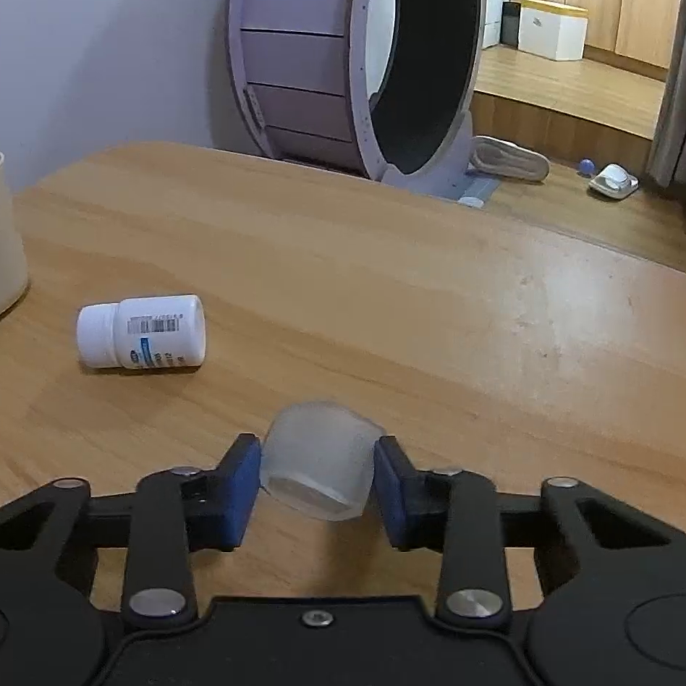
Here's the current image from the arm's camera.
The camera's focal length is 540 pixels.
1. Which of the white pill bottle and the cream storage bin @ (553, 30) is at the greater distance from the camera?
the cream storage bin
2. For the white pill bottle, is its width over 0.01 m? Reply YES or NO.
YES
